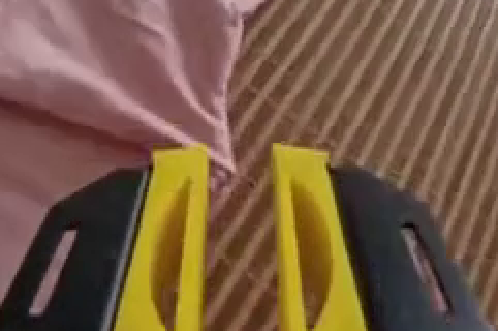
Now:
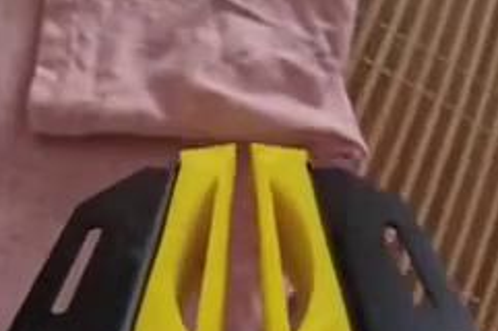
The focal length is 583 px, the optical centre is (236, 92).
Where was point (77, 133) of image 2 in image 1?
out of view
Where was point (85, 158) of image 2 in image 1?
out of view
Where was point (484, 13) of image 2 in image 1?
[378, 71]
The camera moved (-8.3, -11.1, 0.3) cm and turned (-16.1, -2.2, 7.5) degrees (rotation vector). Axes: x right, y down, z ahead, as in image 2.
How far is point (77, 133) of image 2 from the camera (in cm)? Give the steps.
In image 1: out of view, so can't triangulate
Estimated depth: about 37.6 cm
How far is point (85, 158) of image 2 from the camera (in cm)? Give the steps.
In image 1: out of view, so can't triangulate
Estimated depth: about 37.9 cm
